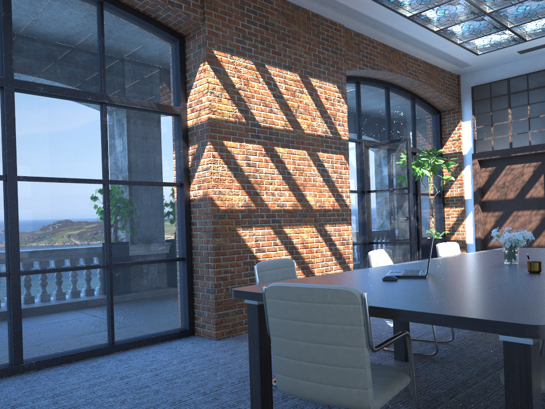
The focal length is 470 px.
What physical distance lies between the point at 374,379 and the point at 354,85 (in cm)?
609

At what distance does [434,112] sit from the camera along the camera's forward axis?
30.6ft

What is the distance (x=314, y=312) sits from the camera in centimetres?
213

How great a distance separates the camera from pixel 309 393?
222 cm

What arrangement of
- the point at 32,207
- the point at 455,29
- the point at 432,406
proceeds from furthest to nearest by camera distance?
the point at 455,29
the point at 32,207
the point at 432,406

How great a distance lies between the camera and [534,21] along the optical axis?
6.83 metres

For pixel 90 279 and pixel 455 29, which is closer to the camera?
pixel 90 279

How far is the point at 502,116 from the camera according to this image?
861 cm

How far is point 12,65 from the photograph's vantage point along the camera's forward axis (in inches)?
161

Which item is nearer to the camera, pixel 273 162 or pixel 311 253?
pixel 273 162

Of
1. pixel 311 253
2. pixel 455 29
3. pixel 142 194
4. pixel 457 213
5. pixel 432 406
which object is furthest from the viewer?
pixel 457 213

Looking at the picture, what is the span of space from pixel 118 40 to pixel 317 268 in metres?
3.53

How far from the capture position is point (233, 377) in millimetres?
3749

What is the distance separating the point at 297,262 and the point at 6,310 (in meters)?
3.18

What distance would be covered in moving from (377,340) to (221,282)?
1.73 m

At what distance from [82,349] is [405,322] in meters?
3.01

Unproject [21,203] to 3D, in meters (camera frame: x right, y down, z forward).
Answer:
(-2.22, -0.17, 4.17)

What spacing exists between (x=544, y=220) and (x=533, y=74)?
2.56 meters

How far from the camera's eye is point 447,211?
939 cm

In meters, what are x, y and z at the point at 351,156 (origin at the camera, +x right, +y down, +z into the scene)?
(1.25, -1.06, 7.49)

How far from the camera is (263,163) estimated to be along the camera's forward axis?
18.2 ft

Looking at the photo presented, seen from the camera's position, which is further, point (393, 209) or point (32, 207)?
point (393, 209)

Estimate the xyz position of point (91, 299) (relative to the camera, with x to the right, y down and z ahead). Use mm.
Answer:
(-1760, 740, 4579)
